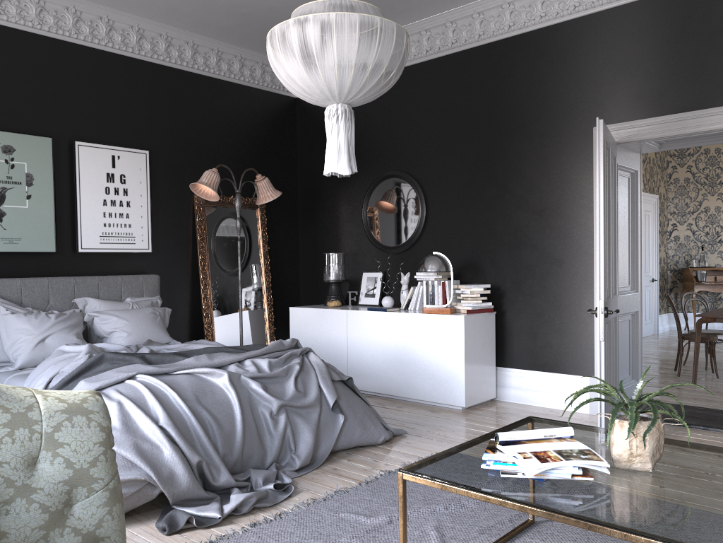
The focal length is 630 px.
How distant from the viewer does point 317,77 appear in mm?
3210

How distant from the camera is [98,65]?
615cm

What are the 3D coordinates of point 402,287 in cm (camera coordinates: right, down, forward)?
(43, 4, 659)

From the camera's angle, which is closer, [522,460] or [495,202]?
[522,460]

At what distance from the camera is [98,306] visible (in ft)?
19.1

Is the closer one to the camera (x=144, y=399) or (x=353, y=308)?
(x=144, y=399)

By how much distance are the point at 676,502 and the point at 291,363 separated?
2.89 m

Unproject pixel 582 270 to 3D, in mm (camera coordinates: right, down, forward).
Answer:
(1980, -122, 5617)

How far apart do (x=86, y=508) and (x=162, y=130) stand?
5.41 m

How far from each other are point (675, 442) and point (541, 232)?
337cm

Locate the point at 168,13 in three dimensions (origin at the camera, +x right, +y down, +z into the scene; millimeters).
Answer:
(-1931, -2705, 6258)

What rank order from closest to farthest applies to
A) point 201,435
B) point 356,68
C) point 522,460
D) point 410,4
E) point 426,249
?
point 522,460 < point 356,68 < point 201,435 < point 410,4 < point 426,249

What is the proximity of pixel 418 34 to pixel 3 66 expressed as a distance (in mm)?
3994

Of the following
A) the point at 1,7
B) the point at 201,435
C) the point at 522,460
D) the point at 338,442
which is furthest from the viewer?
the point at 1,7

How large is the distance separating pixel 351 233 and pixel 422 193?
115cm

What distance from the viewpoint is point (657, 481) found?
2.25 m

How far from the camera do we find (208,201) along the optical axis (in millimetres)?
7045

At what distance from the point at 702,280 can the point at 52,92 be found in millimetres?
10699

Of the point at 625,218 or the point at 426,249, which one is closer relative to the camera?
the point at 625,218

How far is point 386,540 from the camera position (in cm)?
308

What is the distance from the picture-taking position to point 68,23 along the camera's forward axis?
19.3 feet

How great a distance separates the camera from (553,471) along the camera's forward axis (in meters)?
2.23

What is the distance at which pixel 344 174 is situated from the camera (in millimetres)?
3385
